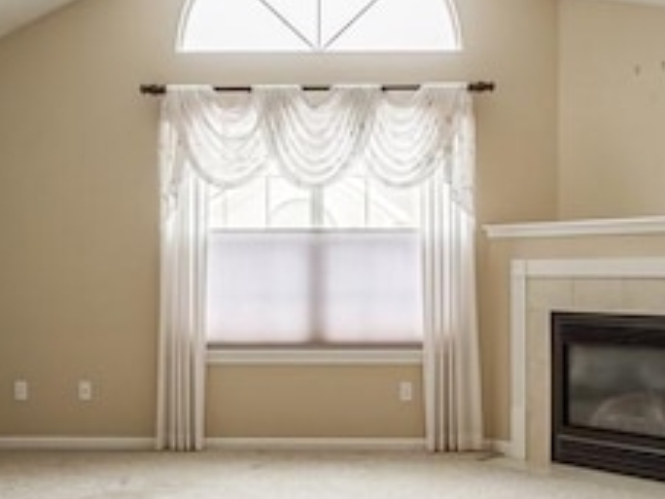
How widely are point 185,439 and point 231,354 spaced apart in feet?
1.95

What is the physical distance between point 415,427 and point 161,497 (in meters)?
1.85

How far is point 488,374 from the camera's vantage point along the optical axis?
19.2 feet

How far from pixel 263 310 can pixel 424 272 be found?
103 centimetres

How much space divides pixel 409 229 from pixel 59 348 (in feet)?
7.64

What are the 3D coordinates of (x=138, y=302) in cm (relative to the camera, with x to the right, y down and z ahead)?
(-123, 33, 586)

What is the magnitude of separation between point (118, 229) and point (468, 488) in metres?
2.65

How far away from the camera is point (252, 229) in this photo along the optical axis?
597 cm

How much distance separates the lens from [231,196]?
5976 mm

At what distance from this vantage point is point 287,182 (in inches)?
234

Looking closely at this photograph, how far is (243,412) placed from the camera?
5.88m

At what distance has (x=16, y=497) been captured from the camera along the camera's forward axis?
4.59m

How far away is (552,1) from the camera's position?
5.98m

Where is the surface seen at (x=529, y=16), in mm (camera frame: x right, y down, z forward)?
(1224, -1459, 5965)

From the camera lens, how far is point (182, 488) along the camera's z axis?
4.82 meters

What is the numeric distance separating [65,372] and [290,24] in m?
2.62

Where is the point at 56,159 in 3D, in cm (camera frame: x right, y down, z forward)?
(-174, -57, 586)

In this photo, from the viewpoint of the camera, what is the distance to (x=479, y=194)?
5912 mm
